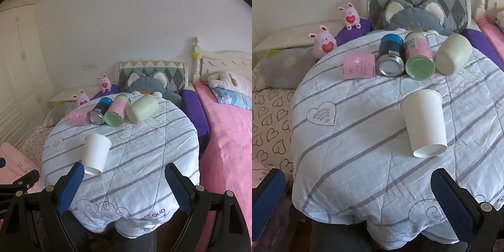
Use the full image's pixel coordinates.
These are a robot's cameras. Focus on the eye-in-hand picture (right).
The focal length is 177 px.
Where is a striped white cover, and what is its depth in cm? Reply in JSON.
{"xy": [361, 154], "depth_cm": 27.7}
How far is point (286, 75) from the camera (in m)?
1.09
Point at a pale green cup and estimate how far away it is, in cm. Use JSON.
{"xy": [453, 53], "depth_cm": 32.9}
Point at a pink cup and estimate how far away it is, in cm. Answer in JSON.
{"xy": [359, 65], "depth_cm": 36.1}
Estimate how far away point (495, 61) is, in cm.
58.9
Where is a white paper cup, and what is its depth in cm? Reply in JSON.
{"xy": [424, 124], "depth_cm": 23.5}
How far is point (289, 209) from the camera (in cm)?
64.8
